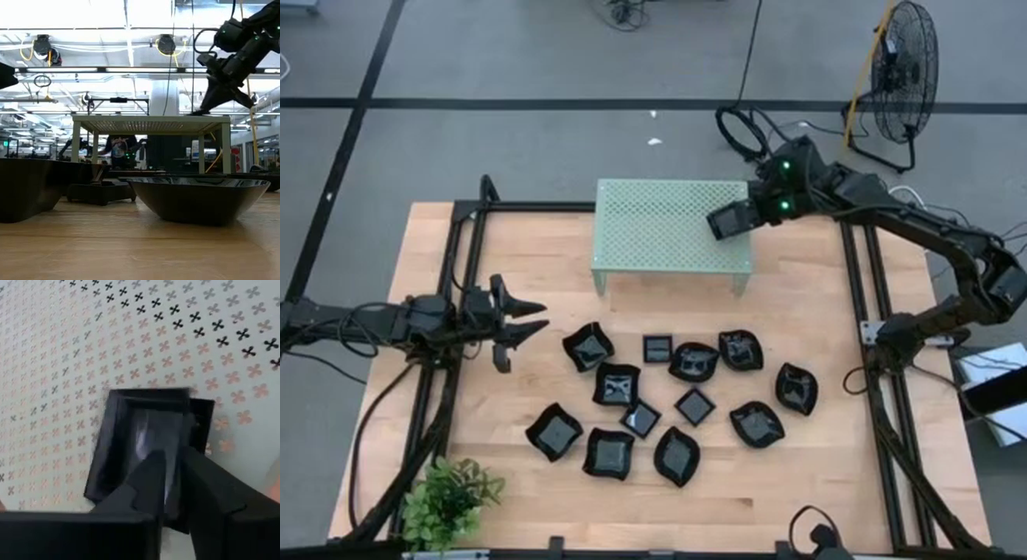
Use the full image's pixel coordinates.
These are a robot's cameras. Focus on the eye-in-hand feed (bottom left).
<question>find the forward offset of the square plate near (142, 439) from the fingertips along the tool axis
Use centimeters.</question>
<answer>1.5 cm</answer>
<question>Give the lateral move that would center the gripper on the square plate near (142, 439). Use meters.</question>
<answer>Left: 0.011 m</answer>
